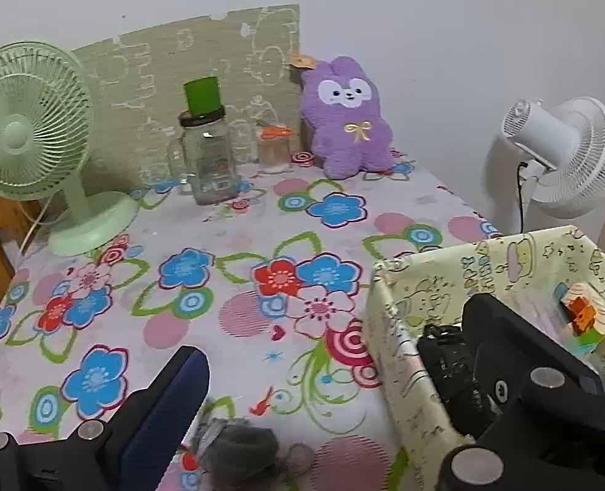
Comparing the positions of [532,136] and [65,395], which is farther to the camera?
[532,136]

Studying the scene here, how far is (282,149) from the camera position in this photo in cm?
63.0

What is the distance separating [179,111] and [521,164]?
68.6 centimetres

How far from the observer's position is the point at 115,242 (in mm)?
531

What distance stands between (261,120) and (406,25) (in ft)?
1.102

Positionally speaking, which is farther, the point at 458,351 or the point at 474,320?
the point at 458,351

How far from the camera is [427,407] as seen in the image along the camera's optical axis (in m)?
0.174

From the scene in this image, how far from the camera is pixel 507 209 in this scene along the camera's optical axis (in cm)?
95.1

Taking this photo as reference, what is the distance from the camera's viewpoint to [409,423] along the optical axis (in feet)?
0.675

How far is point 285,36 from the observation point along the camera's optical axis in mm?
598

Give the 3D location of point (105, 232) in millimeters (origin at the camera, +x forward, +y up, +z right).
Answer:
(536, 19, -308)

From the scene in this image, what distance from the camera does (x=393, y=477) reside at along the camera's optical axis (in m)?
0.228

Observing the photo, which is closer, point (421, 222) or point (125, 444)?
point (125, 444)

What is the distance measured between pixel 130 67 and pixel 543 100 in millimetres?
939

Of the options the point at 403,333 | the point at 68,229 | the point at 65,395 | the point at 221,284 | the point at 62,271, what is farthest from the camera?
the point at 68,229

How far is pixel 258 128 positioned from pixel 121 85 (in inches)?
10.70

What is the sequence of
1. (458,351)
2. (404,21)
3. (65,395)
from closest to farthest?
(458,351), (65,395), (404,21)

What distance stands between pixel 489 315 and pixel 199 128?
509 mm

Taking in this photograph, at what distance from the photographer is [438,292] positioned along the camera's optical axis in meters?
0.282

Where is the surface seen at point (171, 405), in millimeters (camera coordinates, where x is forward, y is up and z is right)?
(92, -43, -36)

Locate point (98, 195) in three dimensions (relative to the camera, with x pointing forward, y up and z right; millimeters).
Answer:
(626, 90, -378)

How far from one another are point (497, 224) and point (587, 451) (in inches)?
41.82

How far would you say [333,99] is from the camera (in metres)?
0.587
